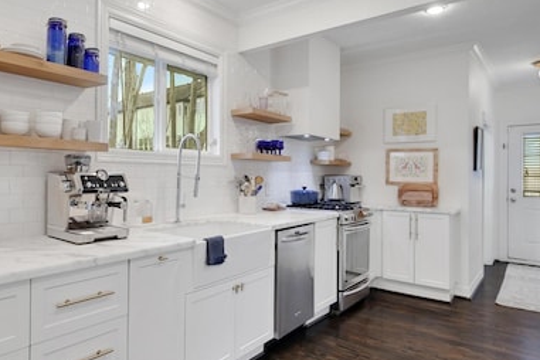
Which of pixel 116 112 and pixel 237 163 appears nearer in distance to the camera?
pixel 116 112

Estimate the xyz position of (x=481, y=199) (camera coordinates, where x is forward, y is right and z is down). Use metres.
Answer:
(5.47, 2.69, 0.23)

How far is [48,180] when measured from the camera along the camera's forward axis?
2.01 metres

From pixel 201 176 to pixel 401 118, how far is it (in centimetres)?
276

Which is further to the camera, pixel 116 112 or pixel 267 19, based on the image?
pixel 267 19

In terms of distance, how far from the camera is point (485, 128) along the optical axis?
220 inches

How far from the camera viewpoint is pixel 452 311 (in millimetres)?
4043

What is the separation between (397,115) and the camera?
4.82 meters

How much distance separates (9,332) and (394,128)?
441 cm

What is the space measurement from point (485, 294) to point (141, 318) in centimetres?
418

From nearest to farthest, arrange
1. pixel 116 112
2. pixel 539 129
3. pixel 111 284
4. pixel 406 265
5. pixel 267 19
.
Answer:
pixel 111 284
pixel 116 112
pixel 267 19
pixel 406 265
pixel 539 129

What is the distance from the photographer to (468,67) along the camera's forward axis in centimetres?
444

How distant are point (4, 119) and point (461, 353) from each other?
11.0ft

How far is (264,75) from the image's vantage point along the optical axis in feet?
12.8

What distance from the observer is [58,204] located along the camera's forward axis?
6.32 feet

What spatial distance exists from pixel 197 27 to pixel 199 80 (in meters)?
0.43

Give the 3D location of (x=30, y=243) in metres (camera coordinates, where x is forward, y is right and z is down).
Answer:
(1.79, -1.18, 0.31)

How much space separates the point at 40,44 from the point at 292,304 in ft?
8.05

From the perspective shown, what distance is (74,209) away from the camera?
1876 millimetres

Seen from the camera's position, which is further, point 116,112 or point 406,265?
point 406,265

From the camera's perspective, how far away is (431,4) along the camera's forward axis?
104 inches

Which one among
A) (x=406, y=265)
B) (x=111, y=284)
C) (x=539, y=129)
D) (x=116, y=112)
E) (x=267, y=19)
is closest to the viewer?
(x=111, y=284)

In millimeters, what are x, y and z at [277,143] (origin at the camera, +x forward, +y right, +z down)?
(3693, 42, -349)
